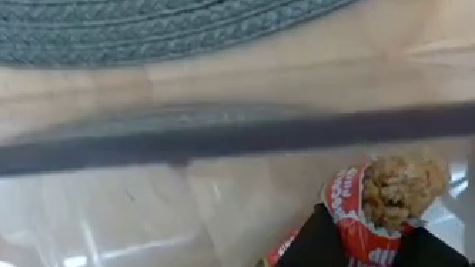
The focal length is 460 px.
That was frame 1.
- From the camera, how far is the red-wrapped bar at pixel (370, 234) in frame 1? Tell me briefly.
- Around 3.3 inches.
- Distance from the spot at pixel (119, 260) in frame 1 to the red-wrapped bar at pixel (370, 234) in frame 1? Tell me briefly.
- Approximately 3.0 inches.
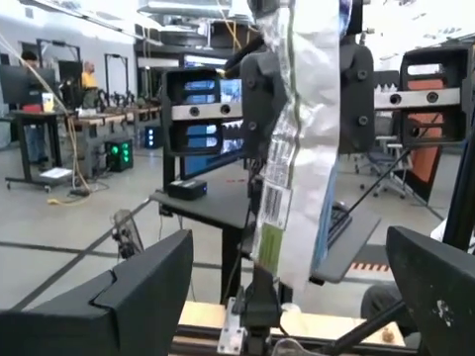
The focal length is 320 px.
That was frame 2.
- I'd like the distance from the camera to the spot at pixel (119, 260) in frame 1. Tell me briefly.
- Approximately 5.2 inches.
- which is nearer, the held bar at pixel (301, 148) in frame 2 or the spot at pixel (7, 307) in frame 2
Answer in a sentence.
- The held bar at pixel (301, 148) in frame 2 sits closer.
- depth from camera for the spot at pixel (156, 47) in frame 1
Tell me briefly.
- 4.1 inches.
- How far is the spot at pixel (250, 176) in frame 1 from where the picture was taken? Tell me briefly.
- Around 4.5 inches.
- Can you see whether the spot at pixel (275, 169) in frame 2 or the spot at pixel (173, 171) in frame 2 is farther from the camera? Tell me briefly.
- Probably the spot at pixel (173, 171) in frame 2.
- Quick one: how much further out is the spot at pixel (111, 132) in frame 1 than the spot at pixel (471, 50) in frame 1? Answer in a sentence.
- Depth difference is 0.9 inches.
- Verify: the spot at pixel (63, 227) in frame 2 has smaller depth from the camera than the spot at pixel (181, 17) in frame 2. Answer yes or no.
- Yes.
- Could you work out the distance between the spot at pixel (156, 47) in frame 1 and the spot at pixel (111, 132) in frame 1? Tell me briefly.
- approx 0.9 inches
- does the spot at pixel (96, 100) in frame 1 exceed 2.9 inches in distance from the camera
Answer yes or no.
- Yes.
